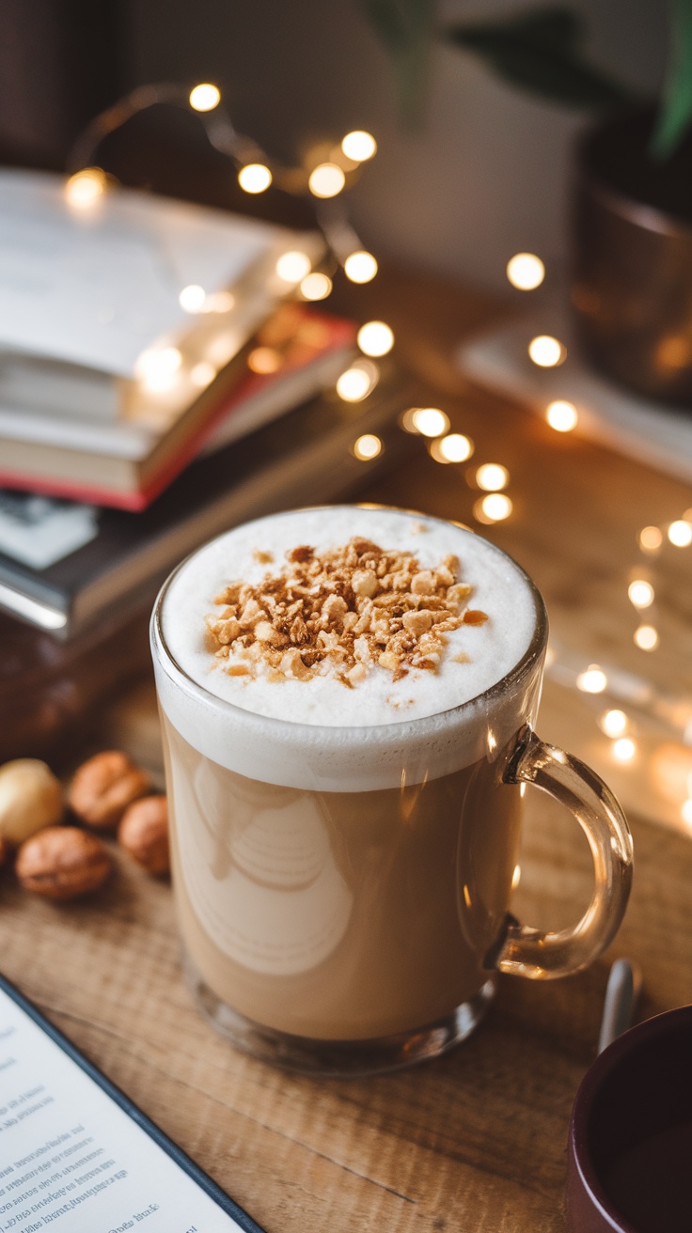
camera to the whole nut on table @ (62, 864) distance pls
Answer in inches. 17.1 inches
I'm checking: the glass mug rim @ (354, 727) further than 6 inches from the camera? Yep
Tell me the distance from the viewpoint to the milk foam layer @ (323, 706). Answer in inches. 14.1 inches
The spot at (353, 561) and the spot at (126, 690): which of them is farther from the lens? The spot at (126, 690)
